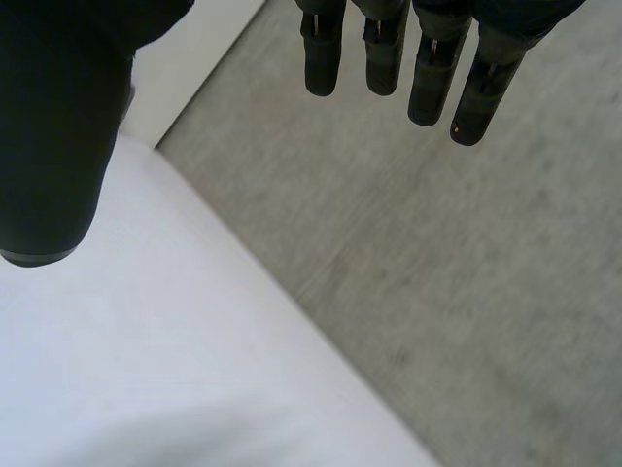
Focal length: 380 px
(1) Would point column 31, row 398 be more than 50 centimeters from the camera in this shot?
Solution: No
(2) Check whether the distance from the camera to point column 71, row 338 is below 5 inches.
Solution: No
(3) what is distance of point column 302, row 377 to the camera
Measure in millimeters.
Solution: 469 millimeters.
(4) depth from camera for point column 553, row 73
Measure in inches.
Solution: Roughly 23.9 inches.
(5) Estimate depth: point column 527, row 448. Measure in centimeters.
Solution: I'd say 51.0 centimeters.
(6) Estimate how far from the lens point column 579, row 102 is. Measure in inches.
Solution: 22.9 inches from the camera.
